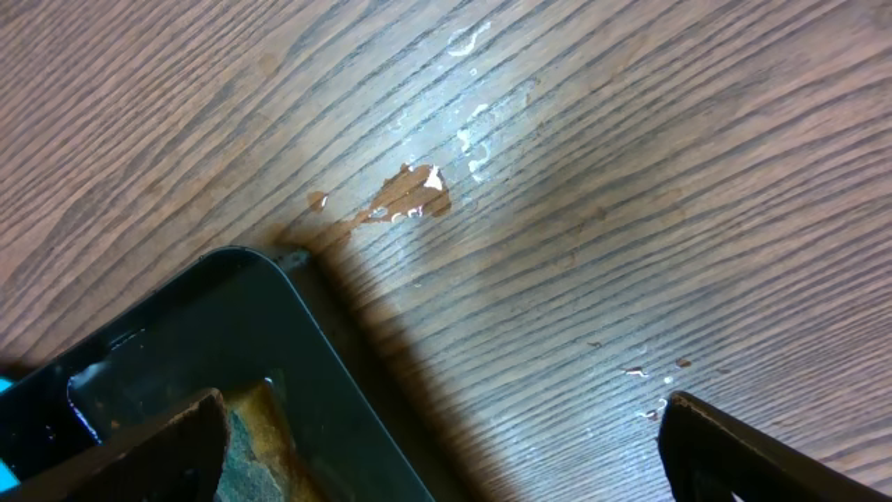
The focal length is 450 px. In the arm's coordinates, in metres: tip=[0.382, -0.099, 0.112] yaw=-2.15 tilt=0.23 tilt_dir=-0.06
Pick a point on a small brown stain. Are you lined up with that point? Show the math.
Small brown stain: pixel (317, 197)
Going straight down, the gripper lands at: (472, 265)
Gap right in the picture ≈ -0.074 m
Gap up in the picture ≈ 0.031 m
Picture right, in the arm's axes = (cos(yaw), sin(yaw)) = (cos(-2.15), sin(-2.15)) = (-0.547, -0.837)
Picture up, in the arm's axes = (-sin(yaw), cos(yaw)) = (0.837, -0.547)
Move = gap right × picture right + gap up × picture up = -0.074 × (-0.547, -0.837) + 0.031 × (0.837, -0.547) = (0.066, 0.045) m
New position = tip + move = (0.382, -0.099) + (0.066, 0.045) = (0.448, -0.054) m
Distance to move = √(0.066² + 0.045²) = 0.080 m
Lined up (within 0.02 m)? 0.080 ≥ 0.02, so no
